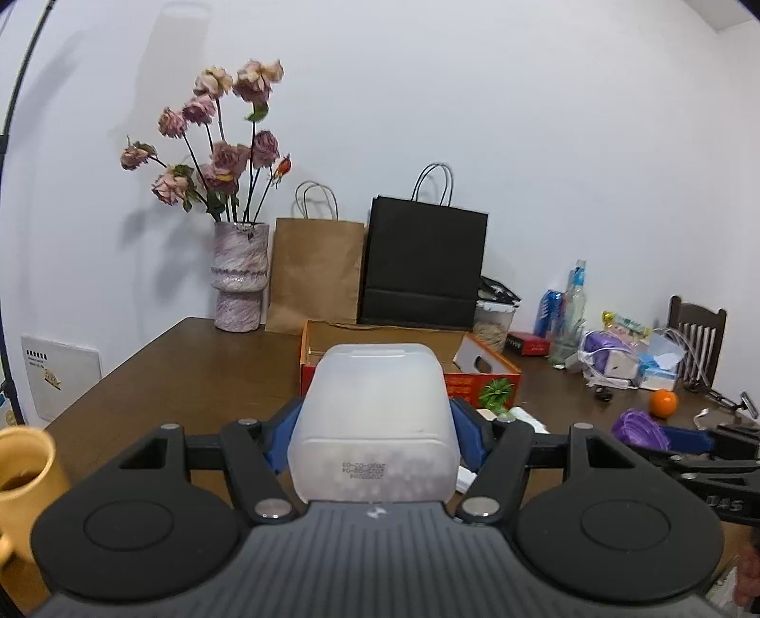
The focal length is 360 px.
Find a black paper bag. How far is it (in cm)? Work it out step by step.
Pixel: (423, 252)
Endpoints: (366, 240), (483, 252)
Size in pixels = sqrt((483 - 366)**2 + (252 - 240)**2) = 118 px
Real size ~ 25.7 cm
Distance = focal length * real size / size in pixels = 360 * 25.7 / 118 = 78.4 cm
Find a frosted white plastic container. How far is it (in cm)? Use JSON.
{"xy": [373, 434], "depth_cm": 10.1}
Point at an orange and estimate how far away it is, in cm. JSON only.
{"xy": [663, 402], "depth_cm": 50.5}
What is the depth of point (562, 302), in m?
0.862
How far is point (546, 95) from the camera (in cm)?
76.1
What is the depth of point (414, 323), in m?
0.768
